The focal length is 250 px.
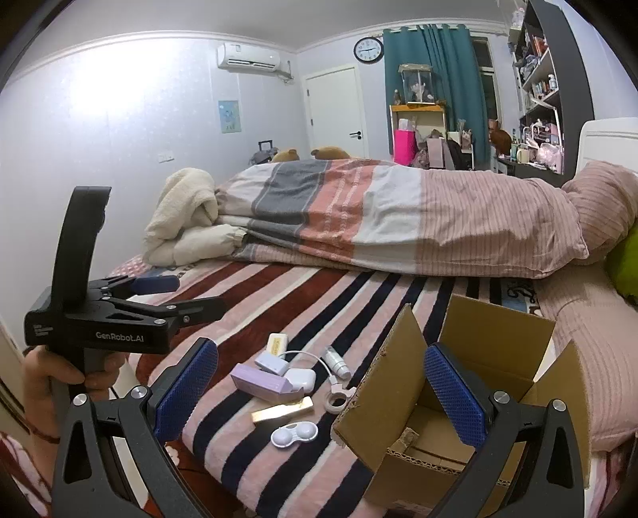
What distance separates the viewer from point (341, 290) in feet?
1.89

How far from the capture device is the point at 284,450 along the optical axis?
0.25 meters

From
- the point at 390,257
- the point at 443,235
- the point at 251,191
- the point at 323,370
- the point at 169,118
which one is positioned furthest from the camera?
the point at 169,118

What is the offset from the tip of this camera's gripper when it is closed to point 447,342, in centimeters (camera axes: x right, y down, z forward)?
(14.1, 4.0, 10.4)

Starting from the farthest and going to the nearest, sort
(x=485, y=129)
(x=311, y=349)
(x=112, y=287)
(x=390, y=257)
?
(x=485, y=129) > (x=390, y=257) > (x=311, y=349) > (x=112, y=287)

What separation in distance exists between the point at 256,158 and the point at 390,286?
91.41 inches

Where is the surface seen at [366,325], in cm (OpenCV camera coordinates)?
(9.2, 10.3, 45.5)

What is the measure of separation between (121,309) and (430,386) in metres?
0.33

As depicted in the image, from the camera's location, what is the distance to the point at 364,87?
2443mm

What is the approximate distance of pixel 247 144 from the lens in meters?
2.49

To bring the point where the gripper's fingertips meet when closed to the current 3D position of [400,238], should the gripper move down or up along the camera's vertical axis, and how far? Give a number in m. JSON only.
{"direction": "up", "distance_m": 0.113}

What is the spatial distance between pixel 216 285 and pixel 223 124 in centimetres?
236.9

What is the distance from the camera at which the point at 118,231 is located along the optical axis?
1603mm

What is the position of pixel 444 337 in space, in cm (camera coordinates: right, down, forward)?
(13.7, 7.1, 23.5)

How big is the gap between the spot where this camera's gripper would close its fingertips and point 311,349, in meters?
0.30

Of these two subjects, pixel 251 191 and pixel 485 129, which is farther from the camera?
pixel 485 129

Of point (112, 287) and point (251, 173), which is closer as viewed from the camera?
point (112, 287)

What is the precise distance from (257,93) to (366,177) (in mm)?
2687

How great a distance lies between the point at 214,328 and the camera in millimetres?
477

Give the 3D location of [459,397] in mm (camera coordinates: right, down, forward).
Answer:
(57, 50, 77)

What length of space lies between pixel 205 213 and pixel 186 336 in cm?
49.7

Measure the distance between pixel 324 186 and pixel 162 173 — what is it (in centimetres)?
194.2

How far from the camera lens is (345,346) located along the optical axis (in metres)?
0.41

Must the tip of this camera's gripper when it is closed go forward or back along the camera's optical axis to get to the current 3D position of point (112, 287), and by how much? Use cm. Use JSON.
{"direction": "forward", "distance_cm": 3.1}

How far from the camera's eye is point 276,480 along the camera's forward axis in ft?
0.70

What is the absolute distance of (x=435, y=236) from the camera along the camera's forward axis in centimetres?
50.4

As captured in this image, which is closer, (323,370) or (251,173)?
(323,370)
